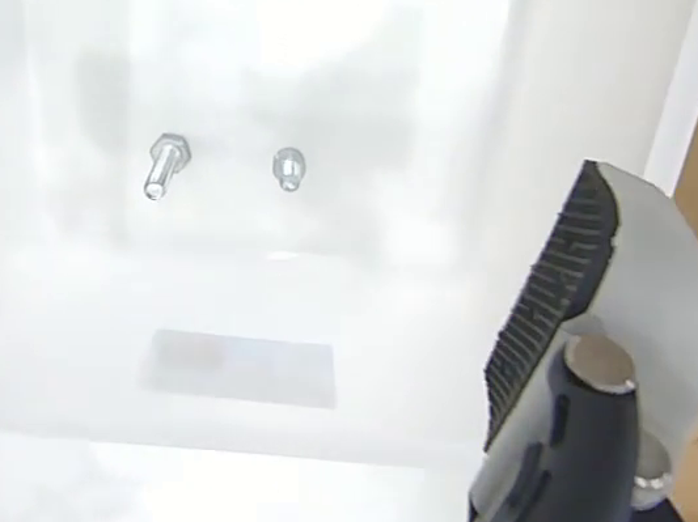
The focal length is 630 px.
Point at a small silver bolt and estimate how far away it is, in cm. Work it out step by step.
Position in the image: (168, 153)
Edges: (144, 189), (182, 138)
Size in the image = √((182 - 144)² + (189 - 138)²) = 64 px
Real size ≈ 2.4 cm
Depth = focal length × real size / size in the image = 630 × 2.4 / 64 = 23.6 cm
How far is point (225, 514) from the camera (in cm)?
31.6
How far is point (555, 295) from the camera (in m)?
0.095
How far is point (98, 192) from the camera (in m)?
0.253
